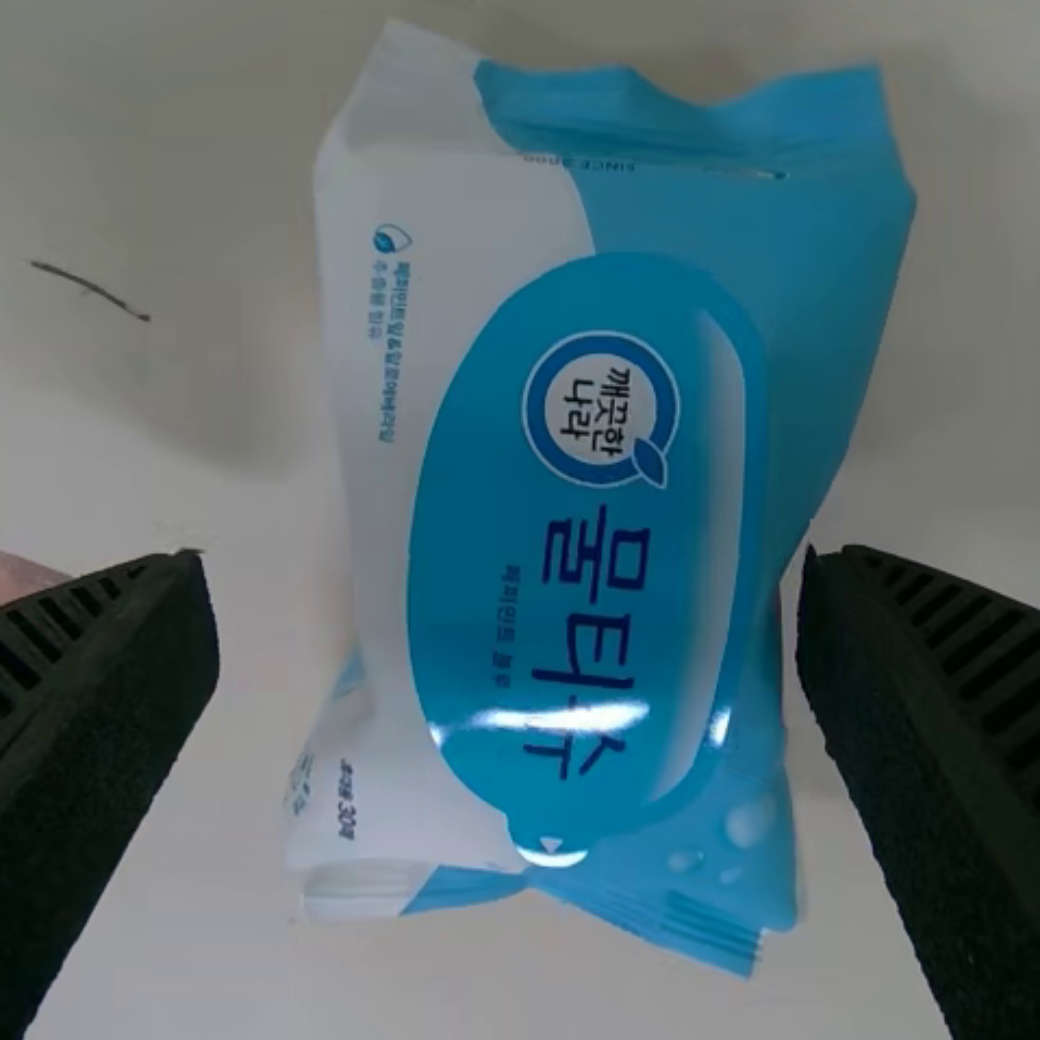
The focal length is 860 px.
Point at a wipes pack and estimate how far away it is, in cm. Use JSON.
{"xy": [606, 292], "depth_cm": 10.9}
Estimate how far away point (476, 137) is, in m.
0.115
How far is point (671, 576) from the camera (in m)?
0.111
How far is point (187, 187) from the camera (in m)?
0.157
